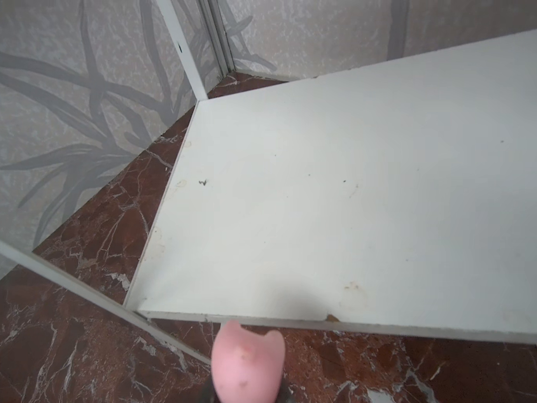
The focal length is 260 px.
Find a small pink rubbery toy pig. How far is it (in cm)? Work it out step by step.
Location: (247, 354)
Edges: (216, 392), (276, 396)
Size in pixels = √((276 - 216)² + (396 - 392)²) = 60 px
True size ≈ 1.7 cm
Distance = focal length · true size / size in pixels = 260 · 1.7 / 60 = 7.4 cm
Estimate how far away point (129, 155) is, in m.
0.604
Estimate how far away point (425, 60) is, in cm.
19.6
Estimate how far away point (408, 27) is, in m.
0.378
